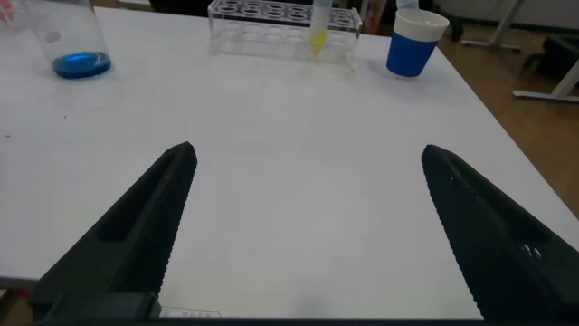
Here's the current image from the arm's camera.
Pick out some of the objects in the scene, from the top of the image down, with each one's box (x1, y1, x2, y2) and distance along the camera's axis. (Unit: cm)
plastic test tube: [309, 0, 332, 55]; 45.5 cm
glass beaker: [27, 0, 111, 79]; 36.7 cm
clear plastic tube rack: [208, 0, 362, 66]; 56.9 cm
blue paper cup: [386, 9, 449, 78]; 42.4 cm

